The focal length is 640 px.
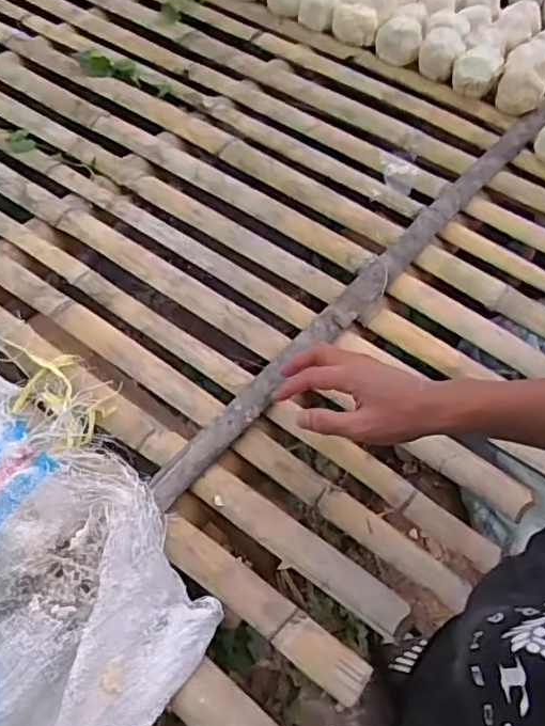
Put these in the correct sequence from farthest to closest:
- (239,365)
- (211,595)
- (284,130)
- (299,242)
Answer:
1. (284,130)
2. (299,242)
3. (239,365)
4. (211,595)

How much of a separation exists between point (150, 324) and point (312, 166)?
34.3 centimetres

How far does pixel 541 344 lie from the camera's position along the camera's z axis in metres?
0.75

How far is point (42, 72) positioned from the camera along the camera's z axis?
99.5 centimetres

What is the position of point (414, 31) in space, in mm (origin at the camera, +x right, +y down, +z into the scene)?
(222, -520, 1005)

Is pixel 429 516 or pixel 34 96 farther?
pixel 34 96

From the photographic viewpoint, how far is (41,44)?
1034mm

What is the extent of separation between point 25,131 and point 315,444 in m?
0.62

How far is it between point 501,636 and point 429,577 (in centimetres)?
31.7

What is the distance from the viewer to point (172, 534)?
610mm

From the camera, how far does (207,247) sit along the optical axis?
2.648 ft

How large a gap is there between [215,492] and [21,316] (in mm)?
328

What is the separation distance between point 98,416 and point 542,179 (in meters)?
0.68

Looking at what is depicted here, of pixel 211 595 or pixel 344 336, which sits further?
pixel 344 336

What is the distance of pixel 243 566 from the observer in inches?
23.48

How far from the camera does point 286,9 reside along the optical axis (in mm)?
1063

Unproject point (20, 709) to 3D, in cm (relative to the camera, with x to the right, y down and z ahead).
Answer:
(-19.9, 27.4, 51.0)

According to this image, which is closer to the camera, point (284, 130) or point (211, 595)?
point (211, 595)

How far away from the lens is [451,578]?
23.79 inches

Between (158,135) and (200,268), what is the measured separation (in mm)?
266

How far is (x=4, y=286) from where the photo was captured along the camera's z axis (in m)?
0.78

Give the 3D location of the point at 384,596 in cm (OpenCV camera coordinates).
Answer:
(10.3, 21.5, 59.1)

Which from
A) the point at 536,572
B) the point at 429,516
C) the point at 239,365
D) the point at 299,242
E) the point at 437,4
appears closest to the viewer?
the point at 536,572
